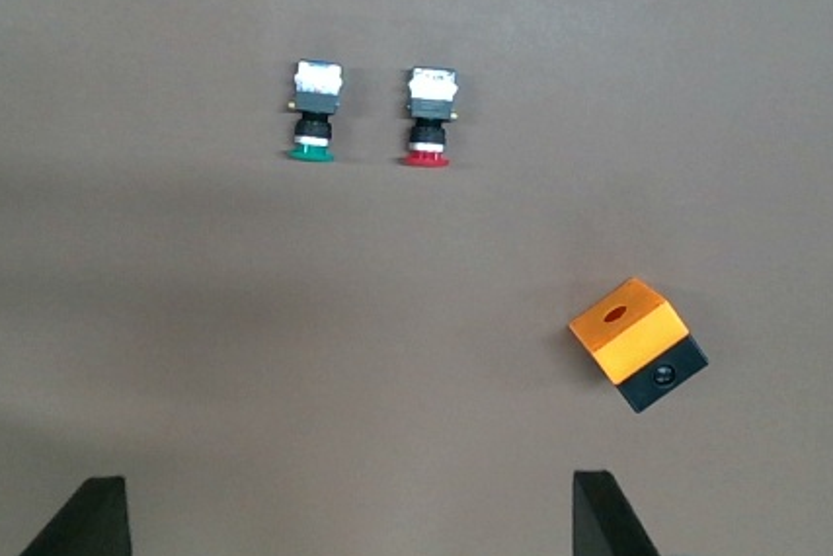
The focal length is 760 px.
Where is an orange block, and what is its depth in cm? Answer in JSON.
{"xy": [633, 324], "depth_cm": 59.2}
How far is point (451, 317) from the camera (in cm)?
65.8
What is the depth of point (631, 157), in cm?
63.8
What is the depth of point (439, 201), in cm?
63.8
